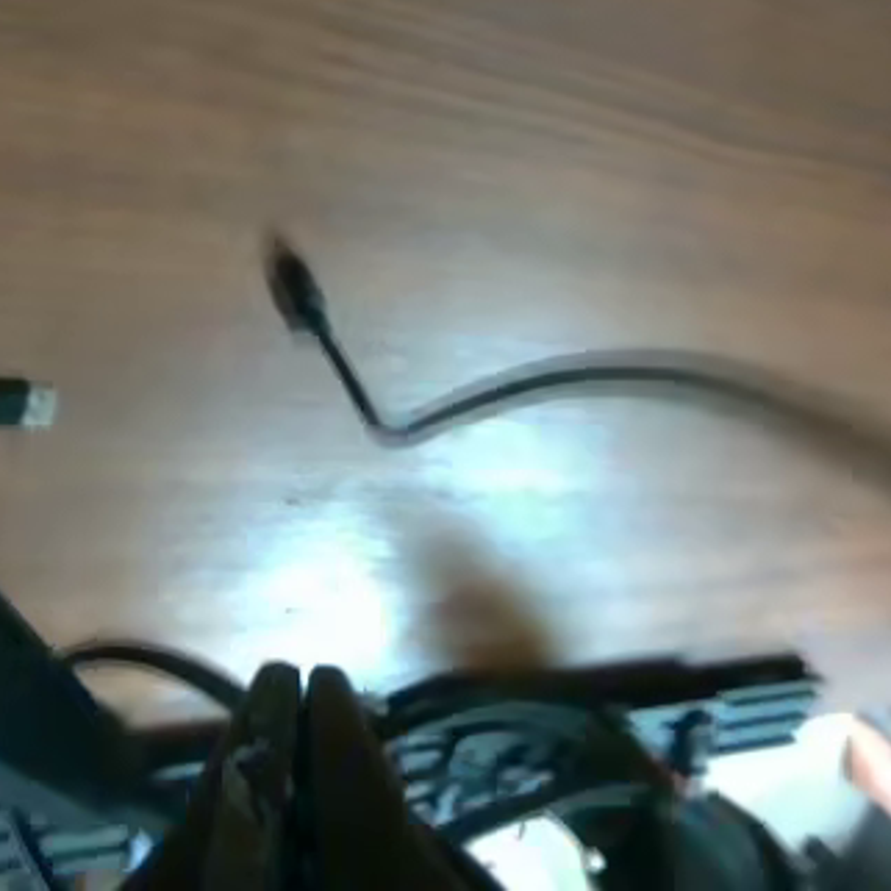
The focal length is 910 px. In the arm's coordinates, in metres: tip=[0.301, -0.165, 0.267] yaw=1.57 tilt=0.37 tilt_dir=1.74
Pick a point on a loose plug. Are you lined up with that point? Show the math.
Loose plug: pixel (9, 403)
Where the gripper would land: (56, 211)
Offset right in the image ≈ -0.026 m
Offset up in the image ≈ -0.076 m
Image right, in the arm's axes = (cos(yaw), sin(yaw)) = (cos(1.57), sin(1.57)) = (0.001, 1.000)
Image up, in the arm's axes = (-sin(yaw), cos(yaw)) = (-1.000, 0.001)
Move = offset right × image right + offset up × image up = -0.026 × (0.001, 1.000) + (-0.076) × (-1.000, 0.001) = (0.076, -0.026) m
Target = tip + move = (0.301, -0.165) + (0.076, -0.026) = (0.377, -0.191) m
Distance to move = √(0.076² + (-0.026)²) = 0.080 m
Lined up (within 0.02 m)? 0.080 ≥ 0.02, so no
